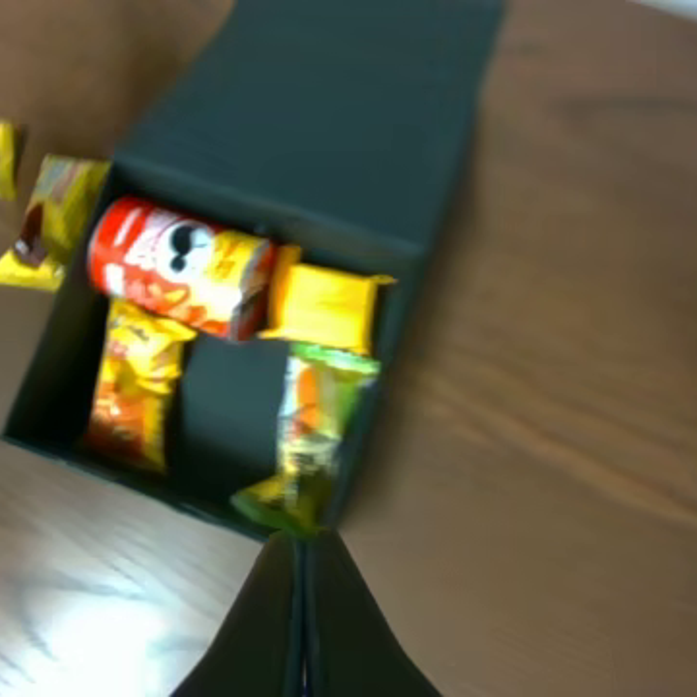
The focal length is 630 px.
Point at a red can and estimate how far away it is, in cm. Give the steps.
Pixel: (186, 268)
Opposite edges: (91, 240), (263, 294)
Span in the image = √((263 - 91)² + (294 - 240)²) = 180 px
Real span ≈ 11.0 cm
Distance = focal length · real span / span in the image = 630 · 11.0 / 180 = 38.5 cm
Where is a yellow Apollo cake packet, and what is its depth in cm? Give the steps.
Pixel: (31, 264)
Opposite edges: (21, 285), (81, 161)
Span in the image = √((81 - 21)² + (285 - 161)²) = 138 px
Real span ≈ 10.0 cm
Distance = focal length · real span / span in the image = 630 · 10.0 / 138 = 45.7 cm
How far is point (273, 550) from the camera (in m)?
0.085
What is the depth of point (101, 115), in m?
0.482
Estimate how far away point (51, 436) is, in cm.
41.0
